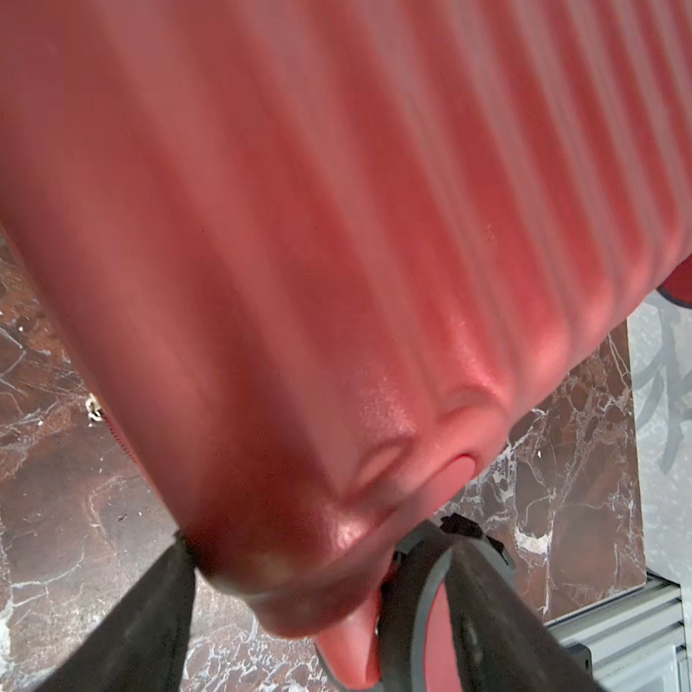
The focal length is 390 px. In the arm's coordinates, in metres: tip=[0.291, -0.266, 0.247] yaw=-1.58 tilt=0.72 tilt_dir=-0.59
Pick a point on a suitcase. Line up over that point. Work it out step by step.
Suitcase: at (339, 214)
Going straight down, the gripper lands at: (320, 563)
Gap right in the picture ≈ 0.000 m
Gap up in the picture ≈ 0.079 m
Picture right, in the arm's axes = (cos(yaw), sin(yaw)) = (cos(-1.58), sin(-1.58)) = (-0.009, -1.000)
Picture up, in the arm's axes = (-sin(yaw), cos(yaw)) = (1.000, -0.009)
Move = gap right · picture right + gap up · picture up = 0.000 · (-0.009, -1.000) + 0.079 · (1.000, -0.009) = (0.079, -0.001) m
New position = tip + move = (0.291, -0.266) + (0.079, -0.001) = (0.370, -0.267) m
Distance to move = √(0.079² + (-0.001)²) = 0.079 m
Lined up before moving (within 0.02 m)? 0.079 ≥ 0.02, so no
